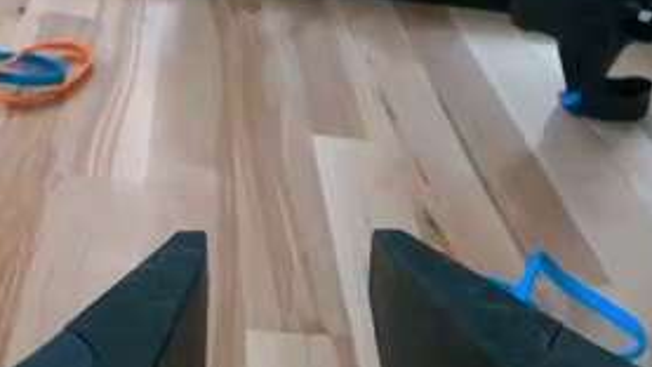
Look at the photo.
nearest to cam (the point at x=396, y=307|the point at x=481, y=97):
point at x=396, y=307
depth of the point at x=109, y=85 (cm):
42.2
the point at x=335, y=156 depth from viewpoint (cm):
41.3
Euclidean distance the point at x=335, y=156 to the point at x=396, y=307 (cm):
31.9
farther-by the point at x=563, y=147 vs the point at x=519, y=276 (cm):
10.3
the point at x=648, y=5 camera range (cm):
41.0
